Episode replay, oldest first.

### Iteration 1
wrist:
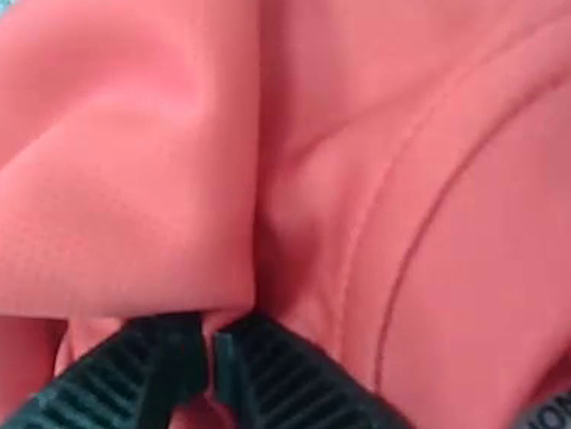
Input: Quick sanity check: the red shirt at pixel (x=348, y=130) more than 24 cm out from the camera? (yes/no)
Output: No.

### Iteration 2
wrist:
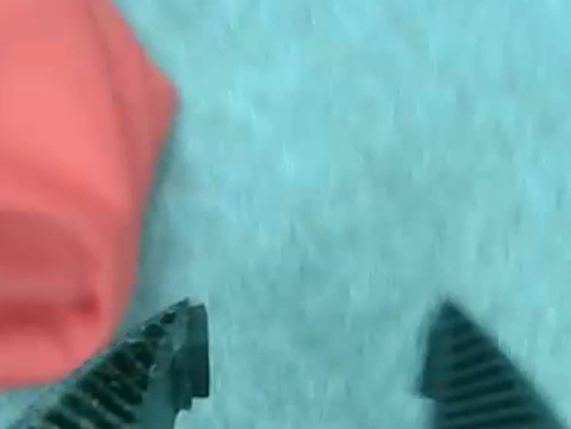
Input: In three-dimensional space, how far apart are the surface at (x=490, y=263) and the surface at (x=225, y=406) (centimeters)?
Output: ~13.0 cm.
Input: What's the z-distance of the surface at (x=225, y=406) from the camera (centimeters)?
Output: ~23.6 cm.

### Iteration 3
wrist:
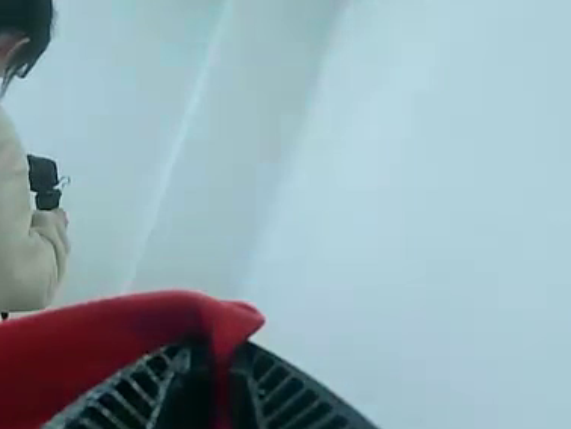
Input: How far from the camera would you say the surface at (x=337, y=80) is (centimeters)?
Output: ~131.8 cm.
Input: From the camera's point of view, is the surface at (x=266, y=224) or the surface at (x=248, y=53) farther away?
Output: The surface at (x=248, y=53).
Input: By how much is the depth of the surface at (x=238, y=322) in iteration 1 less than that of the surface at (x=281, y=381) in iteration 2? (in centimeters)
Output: 12.6 cm.
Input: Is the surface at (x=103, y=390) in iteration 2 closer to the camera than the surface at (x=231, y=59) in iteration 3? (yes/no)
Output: Yes.
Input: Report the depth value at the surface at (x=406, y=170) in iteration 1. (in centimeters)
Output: ~11.4 cm.
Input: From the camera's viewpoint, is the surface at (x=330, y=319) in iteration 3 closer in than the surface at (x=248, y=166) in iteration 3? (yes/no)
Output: Yes.
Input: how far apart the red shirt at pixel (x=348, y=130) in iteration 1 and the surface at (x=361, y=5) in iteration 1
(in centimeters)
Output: ~2.2 cm.
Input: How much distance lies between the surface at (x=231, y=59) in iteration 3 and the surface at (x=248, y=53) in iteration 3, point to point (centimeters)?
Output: ~6.4 cm.
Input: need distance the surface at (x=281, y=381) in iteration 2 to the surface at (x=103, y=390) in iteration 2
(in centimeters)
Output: ~15.0 cm.
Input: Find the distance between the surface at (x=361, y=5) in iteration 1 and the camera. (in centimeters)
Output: ~12.1 cm.
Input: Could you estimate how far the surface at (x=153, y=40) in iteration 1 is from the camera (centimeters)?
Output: ~11.4 cm.
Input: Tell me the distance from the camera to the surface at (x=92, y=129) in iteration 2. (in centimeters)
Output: ~21.1 cm.
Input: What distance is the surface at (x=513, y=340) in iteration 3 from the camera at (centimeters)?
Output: ~77.6 cm.
